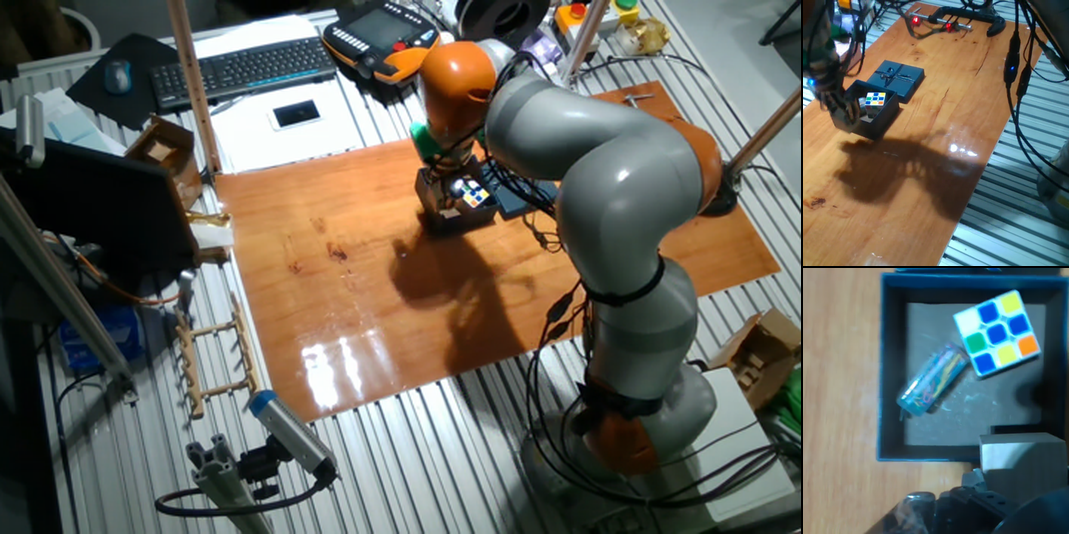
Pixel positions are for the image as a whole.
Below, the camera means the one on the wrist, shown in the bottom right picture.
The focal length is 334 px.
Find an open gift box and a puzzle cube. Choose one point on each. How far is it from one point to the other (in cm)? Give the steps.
Open gift box: pixel (892, 379), depth ≈ 29.1 cm
Puzzle cube: pixel (996, 332), depth ≈ 27.1 cm
Difference across the image ≈ 9.6 cm
Depth difference = 29.1 − 27.1 = 2.0 cm
Distance = √(difference across the image² + depth difference²) = √(9.6² + 2.0²) = 9.8 cm
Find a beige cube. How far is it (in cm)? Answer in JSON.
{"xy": [1023, 461], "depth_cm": 17.3}
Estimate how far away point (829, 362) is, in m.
0.332
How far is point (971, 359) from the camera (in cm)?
27.3
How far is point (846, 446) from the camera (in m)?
0.332
